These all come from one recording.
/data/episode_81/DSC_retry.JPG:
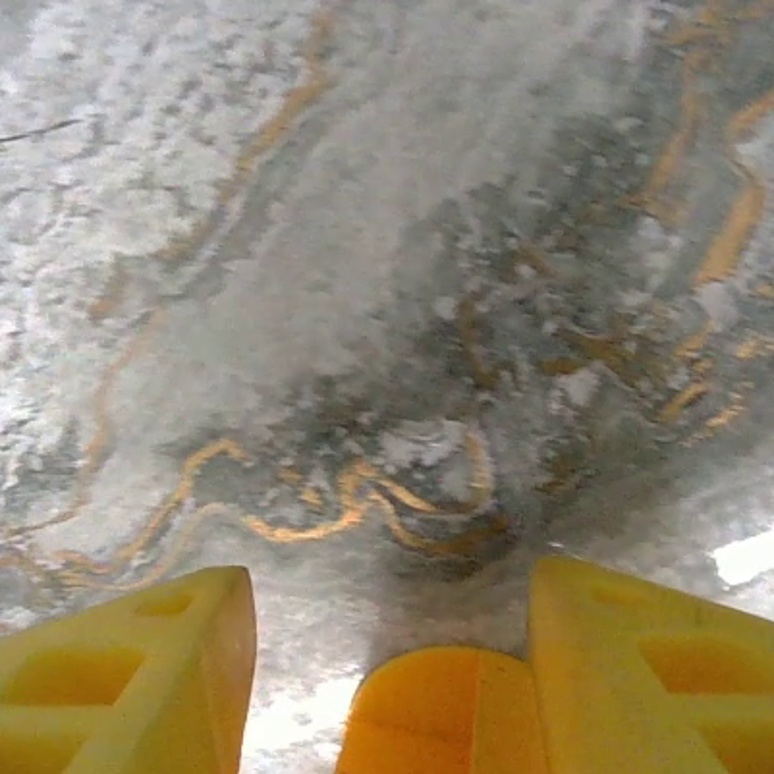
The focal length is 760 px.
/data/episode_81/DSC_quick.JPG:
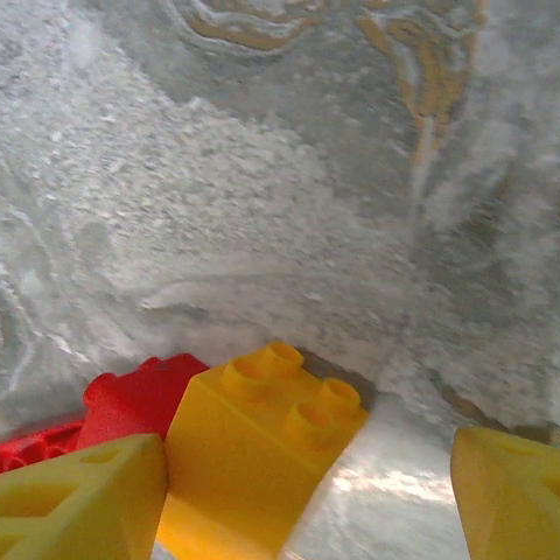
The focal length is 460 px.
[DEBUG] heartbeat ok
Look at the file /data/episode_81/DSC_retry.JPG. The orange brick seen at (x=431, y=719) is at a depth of 10.0 centimetres.
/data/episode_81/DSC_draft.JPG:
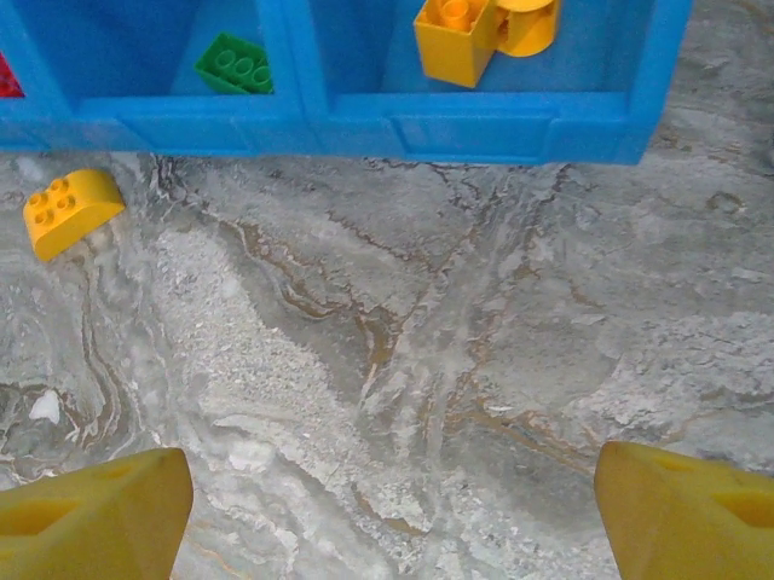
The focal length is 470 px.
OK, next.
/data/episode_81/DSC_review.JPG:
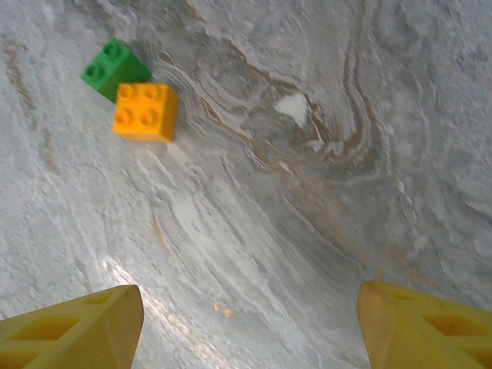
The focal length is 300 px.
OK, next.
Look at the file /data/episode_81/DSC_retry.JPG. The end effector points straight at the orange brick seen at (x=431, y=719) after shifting 0.5 centimetres right and 2.0 centimetres down.
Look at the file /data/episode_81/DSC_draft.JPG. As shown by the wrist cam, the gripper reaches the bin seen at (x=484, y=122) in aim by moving up.
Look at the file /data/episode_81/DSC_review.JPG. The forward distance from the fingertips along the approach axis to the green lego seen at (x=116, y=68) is 11.9 centimetres.
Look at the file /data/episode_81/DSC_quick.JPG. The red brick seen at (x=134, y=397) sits 4.3 centimetres from the gripper's fingertips.
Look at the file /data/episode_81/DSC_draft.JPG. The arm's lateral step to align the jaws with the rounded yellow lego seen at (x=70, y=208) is 19.5 centimetres left.
